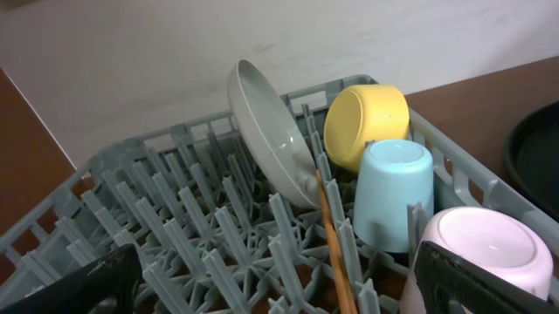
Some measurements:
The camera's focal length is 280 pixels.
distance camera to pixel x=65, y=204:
39.7 centimeters
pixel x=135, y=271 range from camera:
9.2 centimeters
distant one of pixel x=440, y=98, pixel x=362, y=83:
pixel x=440, y=98
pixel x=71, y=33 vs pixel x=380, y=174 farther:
pixel x=71, y=33
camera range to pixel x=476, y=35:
54.3 centimeters
